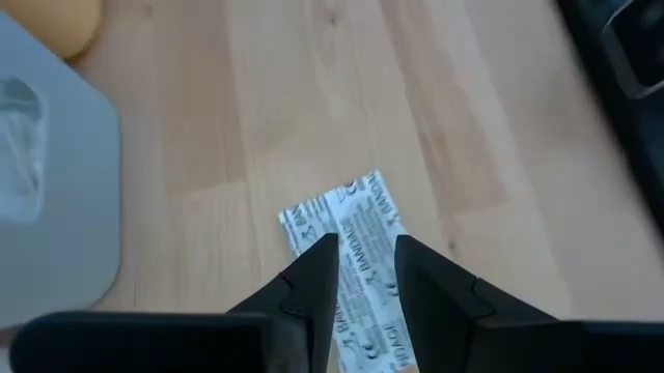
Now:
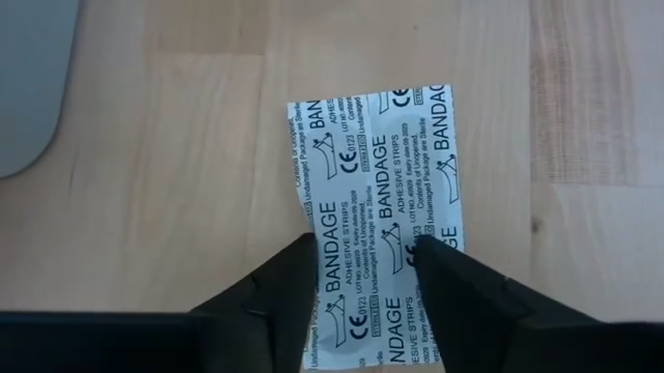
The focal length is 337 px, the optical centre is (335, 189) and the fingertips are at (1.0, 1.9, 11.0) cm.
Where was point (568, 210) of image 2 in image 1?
[467, 230]
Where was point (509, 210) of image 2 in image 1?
[433, 240]
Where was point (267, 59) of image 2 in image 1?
[249, 183]
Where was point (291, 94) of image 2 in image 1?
[272, 204]
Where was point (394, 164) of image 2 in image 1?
[360, 232]
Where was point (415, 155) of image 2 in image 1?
[372, 222]
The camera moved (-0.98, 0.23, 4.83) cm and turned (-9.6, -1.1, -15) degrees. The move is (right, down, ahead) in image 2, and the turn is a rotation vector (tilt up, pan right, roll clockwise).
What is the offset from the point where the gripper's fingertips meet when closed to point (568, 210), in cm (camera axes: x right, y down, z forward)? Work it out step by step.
Match in image 1: (467, 230)
Lens distortion: small
Corrected for the turn = (467, 230) rotated by (9.6, 1.1, 15) degrees = (465, 207)
Disparity in x = 465 - 568 = -103 px
Pixels from centre = 465 - 335 = 130 px
Depth = (focal length * move right - pixels from centre * move ahead) / disparity = (337 * (-0.98) - 130 * 4.83) / (-103) = (-330.26 - 627.9) / (-103) = -958.16 / (-103) = 9.3 cm
Right of the camera = (x - centre x) * depth / focal length = (568 - 335) * 9.3 / 337 = 6.4 cm
Down from the camera = (y - centre y) * depth / focal length = (210 - 189) * 9.3 / 337 = 0.6 cm
Offset = (right, down, depth) - fingertips = (6.4, 0.6, 9.3) - (1.0, 1.9, 11.0) = (5.4, -1.3, -1.7) cm
Is that point where the fingertips would close? no
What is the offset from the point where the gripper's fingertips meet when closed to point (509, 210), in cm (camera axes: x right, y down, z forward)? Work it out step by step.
Match in image 1: (433, 240)
Lens distortion: small
Corrected for the turn = (433, 240) rotated by (9.6, 1.1, 15) degrees = (429, 208)
Disparity in x = 429 - 509 = -80 px
Pixels from centre = 429 - 335 = 94 px
Depth = (focal length * move right - pixels from centre * move ahead) / disparity = (337 * (-0.98) - 94 * 4.83) / (-80) = (-330.26 - 454.02) / (-80) = -784.28 / (-80) = 9.8 cm
Right of the camera = (x - centre x) * depth / focal length = (509 - 335) * 9.8 / 337 = 5.1 cm
Down from the camera = (y - centre y) * depth / focal length = (210 - 189) * 9.8 / 337 = 0.6 cm
Offset = (right, down, depth) - fingertips = (5.1, 0.6, 9.8) - (1.0, 1.9, 11.0) = (4.1, -1.3, -1.2) cm
Is that point where the fingertips would close? maybe
